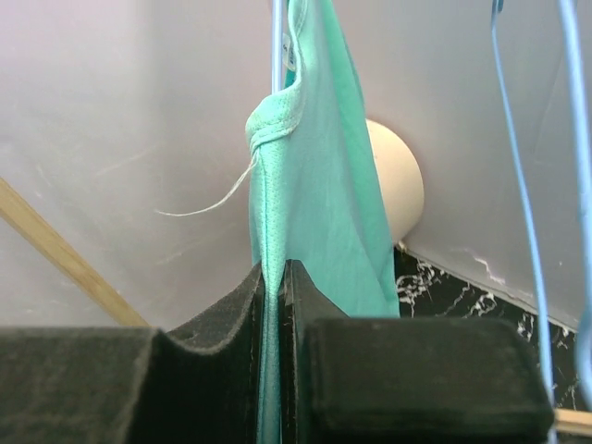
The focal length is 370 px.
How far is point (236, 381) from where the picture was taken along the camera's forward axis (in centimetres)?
6.7

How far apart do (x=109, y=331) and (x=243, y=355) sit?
4.9 centimetres

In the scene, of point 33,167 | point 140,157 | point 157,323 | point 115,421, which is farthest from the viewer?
point 157,323

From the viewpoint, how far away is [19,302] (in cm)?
51.0

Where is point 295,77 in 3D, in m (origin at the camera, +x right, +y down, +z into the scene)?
(0.000, -0.056, 0.137)

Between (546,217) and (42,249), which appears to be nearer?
(42,249)

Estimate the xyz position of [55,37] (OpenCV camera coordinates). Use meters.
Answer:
(-0.285, -0.222, 0.424)

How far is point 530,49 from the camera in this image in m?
0.369

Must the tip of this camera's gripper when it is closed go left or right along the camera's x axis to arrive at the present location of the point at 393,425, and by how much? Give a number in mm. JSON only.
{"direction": "right", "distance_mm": 16}

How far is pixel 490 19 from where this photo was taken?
0.380 meters

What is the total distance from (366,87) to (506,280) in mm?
374

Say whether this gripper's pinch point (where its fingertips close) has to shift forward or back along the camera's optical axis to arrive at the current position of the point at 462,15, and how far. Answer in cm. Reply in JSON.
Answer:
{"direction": "forward", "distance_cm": 24.8}

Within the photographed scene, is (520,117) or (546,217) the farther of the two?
(546,217)

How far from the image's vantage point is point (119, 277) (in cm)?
59.2

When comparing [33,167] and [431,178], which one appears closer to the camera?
[33,167]

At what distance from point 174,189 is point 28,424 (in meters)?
0.597

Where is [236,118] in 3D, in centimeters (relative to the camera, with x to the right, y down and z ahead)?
(-10.2, -18.0, 61.4)

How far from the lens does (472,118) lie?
0.459 metres

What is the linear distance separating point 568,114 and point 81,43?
1.848 feet

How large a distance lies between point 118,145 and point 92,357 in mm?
550

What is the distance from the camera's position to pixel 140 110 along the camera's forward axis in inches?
20.17

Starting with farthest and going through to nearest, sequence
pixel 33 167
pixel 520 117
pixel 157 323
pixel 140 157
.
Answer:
pixel 157 323 → pixel 140 157 → pixel 33 167 → pixel 520 117

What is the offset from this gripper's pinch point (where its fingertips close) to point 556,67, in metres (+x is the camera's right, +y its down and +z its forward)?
(0.270, -0.176, 0.214)

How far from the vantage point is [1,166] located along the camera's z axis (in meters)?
0.438

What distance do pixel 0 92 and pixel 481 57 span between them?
0.551 m

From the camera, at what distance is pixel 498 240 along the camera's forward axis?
0.538 m

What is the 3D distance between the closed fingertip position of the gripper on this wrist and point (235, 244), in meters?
0.581
